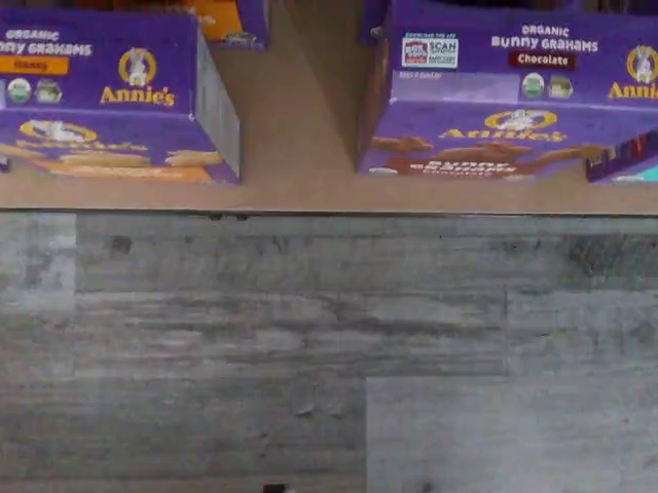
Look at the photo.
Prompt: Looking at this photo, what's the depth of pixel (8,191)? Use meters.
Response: 0.462 m

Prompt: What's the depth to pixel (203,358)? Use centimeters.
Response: 53.3 cm

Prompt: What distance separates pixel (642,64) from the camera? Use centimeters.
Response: 27.9 cm

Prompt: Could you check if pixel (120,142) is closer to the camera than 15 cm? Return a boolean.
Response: False

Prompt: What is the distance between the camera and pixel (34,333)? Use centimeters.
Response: 52.7 cm

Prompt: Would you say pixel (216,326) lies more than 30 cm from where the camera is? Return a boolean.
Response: True

